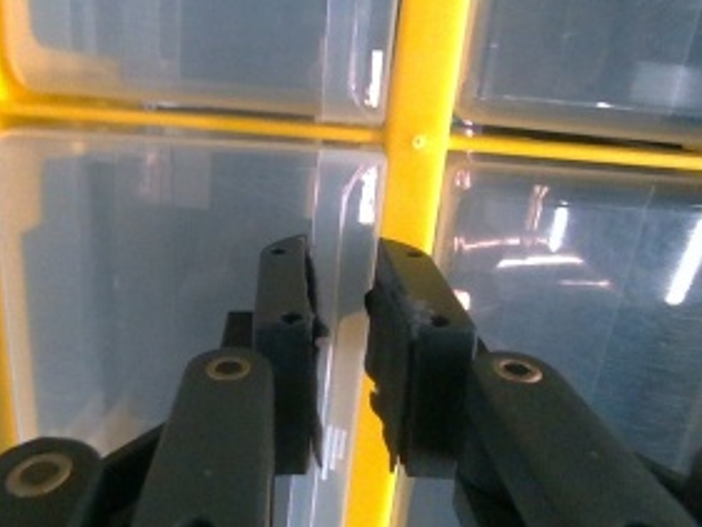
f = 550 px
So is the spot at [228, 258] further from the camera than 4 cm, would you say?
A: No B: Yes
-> B: Yes
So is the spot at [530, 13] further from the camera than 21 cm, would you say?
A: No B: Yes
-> A: No
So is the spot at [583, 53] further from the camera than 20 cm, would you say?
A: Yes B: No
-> B: No
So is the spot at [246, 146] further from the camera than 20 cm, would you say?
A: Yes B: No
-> B: No
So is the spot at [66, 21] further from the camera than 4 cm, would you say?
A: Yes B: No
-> A: Yes
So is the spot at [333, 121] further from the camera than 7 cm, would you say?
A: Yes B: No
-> A: Yes
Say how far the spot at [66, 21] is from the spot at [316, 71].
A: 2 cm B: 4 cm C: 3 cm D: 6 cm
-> B: 4 cm
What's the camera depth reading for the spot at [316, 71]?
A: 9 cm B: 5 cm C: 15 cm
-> A: 9 cm
